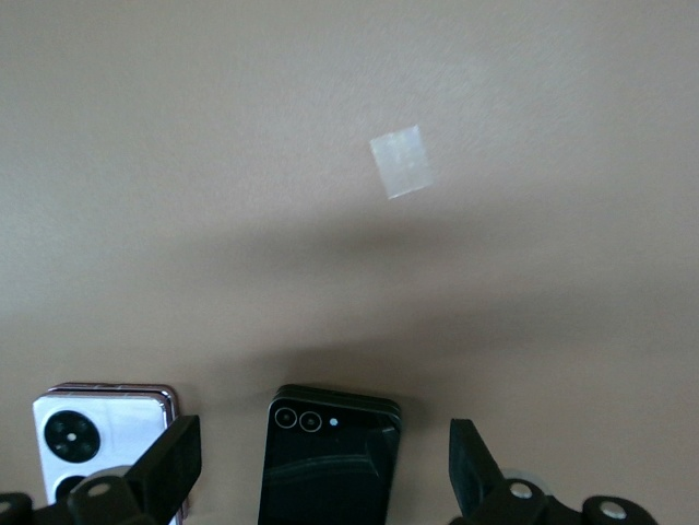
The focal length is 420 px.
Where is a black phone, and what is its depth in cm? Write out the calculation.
Location: (331, 453)
Opposite edges: (265, 453), (395, 466)
Size in pixels = √((395 − 265)² + (466 − 453)²) = 131 px
Actual size ≈ 7.0 cm
Depth = focal length × actual size ÷ size in pixels = 420 × 7.0 ÷ 131 = 22.4 cm
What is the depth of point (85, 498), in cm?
10.1
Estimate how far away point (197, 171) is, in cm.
21.4
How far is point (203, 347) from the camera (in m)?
0.23
